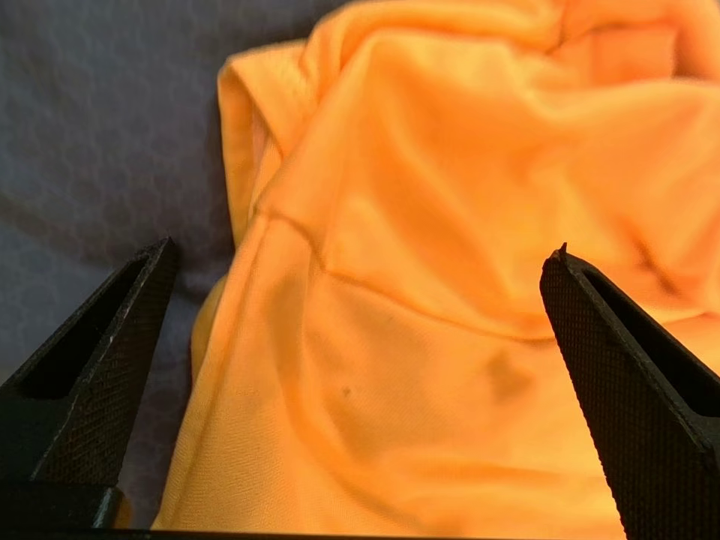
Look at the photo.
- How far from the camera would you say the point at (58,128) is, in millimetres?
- The camera is 108 mm from the point at (58,128).
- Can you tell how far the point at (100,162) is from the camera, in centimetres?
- I'd estimate 11.2 cm.
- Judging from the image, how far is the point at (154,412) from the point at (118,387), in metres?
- It comes to 0.040 m.
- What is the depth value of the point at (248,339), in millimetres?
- 123 mm from the camera.
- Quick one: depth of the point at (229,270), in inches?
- Roughly 4.8 in from the viewpoint.
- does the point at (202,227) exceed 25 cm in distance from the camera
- Nope.
